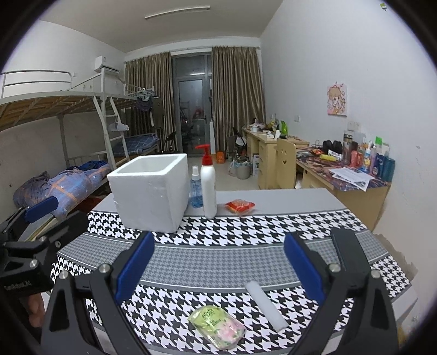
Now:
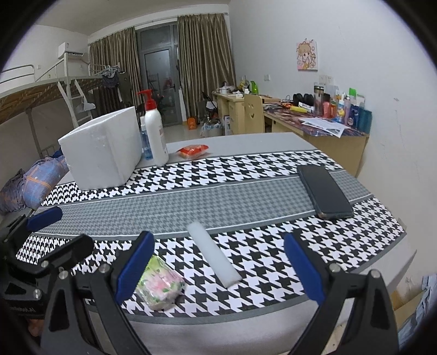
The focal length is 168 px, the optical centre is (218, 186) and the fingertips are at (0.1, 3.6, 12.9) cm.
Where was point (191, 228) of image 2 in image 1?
[248, 286]
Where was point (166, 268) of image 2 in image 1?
[230, 317]
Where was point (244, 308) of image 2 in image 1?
[288, 345]
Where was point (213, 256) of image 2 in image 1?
[266, 309]
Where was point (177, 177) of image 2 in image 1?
[229, 233]
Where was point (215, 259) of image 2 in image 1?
[268, 311]
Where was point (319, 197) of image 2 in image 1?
[346, 259]
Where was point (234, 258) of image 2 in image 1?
[282, 310]
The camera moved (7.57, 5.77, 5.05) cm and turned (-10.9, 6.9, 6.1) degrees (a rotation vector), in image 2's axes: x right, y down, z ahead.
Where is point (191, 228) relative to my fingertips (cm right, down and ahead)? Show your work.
Same point in image 1: (248, 286)
Lens distortion: too large to triangulate
Depth by eye ≈ 22.9 cm
Right of the camera ≈ -3.9 cm
Down from the camera ≈ 6.0 cm
Offset = (right, down, depth) - fingertips = (-3.9, 6.0, 22.9) - (0.1, 3.6, 12.9) = (-4.0, 2.4, 10.0) cm
If I closed now, would that point be between the fingertips? no
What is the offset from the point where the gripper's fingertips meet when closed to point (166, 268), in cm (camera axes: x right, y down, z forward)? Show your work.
Same point in image 1: (230, 317)
Lens distortion: too large to triangulate
Depth by eye ≈ 17.9 cm
Right of the camera ≈ -6.3 cm
Down from the camera ≈ 9.9 cm
Offset = (right, down, depth) - fingertips = (-6.3, 9.9, 17.9) - (0.1, 3.6, 12.9) = (-6.4, 6.3, 5.0) cm
If I closed now, would that point be between the fingertips? no
